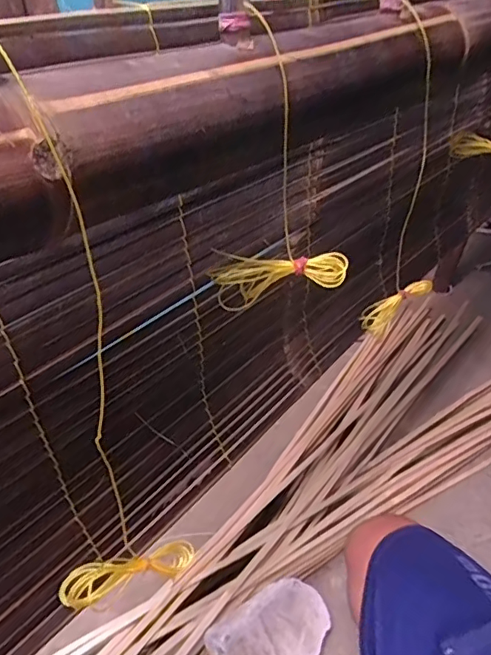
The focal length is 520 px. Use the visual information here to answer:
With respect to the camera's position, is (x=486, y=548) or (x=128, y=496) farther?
(x=486, y=548)

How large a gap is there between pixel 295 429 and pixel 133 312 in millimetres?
941

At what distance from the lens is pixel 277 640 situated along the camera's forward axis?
2.610 ft

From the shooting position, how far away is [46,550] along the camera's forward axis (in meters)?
0.401

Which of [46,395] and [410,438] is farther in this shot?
[410,438]

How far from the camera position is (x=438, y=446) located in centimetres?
123.5

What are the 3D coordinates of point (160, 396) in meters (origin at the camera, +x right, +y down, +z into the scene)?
(-0.072, 0.059, 0.441)

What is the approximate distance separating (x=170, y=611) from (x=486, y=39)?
0.889m

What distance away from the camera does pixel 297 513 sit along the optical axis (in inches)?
40.40

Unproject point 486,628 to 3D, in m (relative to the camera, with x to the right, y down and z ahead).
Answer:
(0.251, 0.314, 0.537)

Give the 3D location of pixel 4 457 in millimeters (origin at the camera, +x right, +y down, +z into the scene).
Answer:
(-162, 88, 348)

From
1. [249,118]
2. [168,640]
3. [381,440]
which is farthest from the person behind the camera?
[381,440]

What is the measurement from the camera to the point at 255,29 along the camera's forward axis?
27.9 centimetres

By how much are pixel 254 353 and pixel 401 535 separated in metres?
0.349

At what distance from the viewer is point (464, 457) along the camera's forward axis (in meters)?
1.215

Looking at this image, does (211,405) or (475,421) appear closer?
(211,405)

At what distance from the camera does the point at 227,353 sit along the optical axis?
0.502m

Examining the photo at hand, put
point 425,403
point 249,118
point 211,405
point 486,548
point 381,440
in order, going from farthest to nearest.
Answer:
point 425,403 > point 381,440 > point 486,548 > point 211,405 > point 249,118

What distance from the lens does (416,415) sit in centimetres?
131.8

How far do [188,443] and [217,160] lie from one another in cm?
29.4

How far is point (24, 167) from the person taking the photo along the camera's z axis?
19.3 centimetres

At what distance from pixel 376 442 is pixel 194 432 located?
2.683ft

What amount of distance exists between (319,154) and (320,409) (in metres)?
0.805
